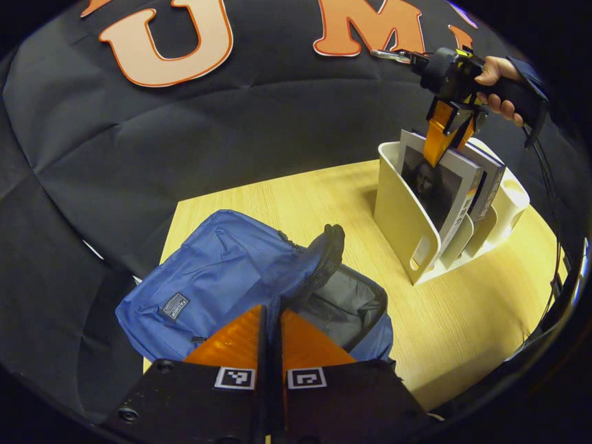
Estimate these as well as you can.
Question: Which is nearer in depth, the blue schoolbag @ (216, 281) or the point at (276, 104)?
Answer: the blue schoolbag @ (216, 281)

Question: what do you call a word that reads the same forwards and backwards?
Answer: It's called a palindrome.

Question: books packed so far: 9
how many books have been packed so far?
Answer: 9 books have been packed so far.

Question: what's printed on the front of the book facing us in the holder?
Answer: a dark photo of a person

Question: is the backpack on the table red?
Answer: no, it's blue

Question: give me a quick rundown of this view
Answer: A blue backpack lies open on a light wood table while a hand-held gripper with orange fingers reaches for books in a cream-coloured holder, with dark fabric and big orange-and-white letters behind.

